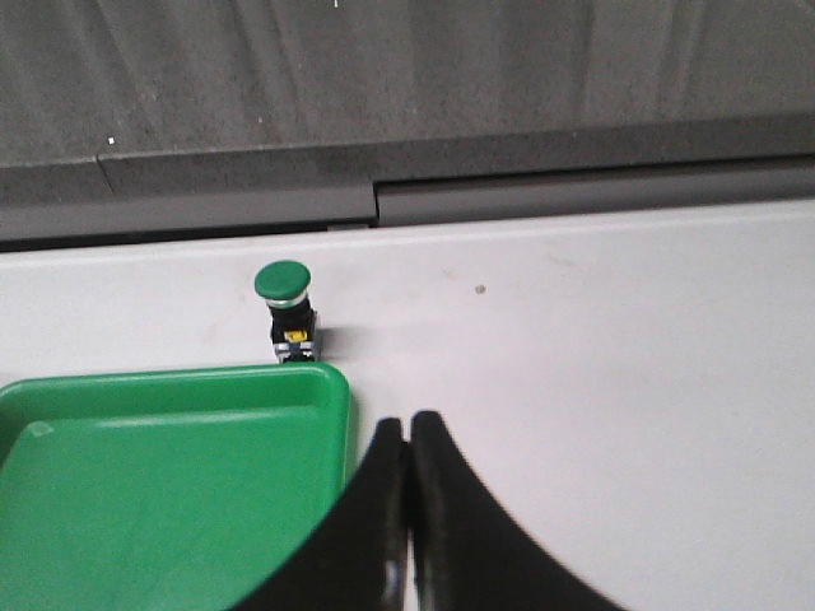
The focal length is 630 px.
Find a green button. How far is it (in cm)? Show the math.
Position in the image: (282, 280)
Opposite edges: (255, 280), (310, 280)
Apparent size = 310 - 255 = 55 px
Real size ≈ 3.7 cm
Distance = focal length · real size / apparent size = 630 · 3.7 / 55 = 42.4 cm
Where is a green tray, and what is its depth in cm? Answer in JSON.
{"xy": [157, 490], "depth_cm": 39.9}
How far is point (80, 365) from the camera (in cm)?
48.4
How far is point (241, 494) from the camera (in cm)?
39.3
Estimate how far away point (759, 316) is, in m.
0.480
